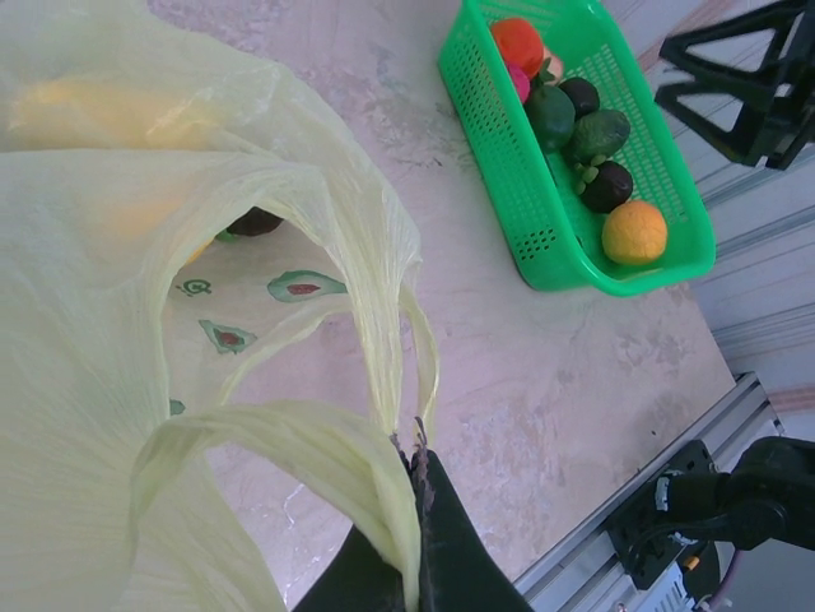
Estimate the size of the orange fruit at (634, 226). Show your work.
True span ≈ 7.3 cm
Edge pixels: (634, 200), (634, 264)
Span in the image = 264 − 200 = 64 px
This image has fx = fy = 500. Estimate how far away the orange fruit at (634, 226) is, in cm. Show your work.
Depth = focal length × true span / span in the image = 500 × 7.3 / 64 = 57.0 cm
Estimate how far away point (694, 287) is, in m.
0.744
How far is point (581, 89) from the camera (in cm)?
59.6
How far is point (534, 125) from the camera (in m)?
0.547
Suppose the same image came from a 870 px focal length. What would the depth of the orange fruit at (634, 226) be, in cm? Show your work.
Depth = focal length × true span / span in the image = 870 × 7.3 / 64 = 99.2 cm
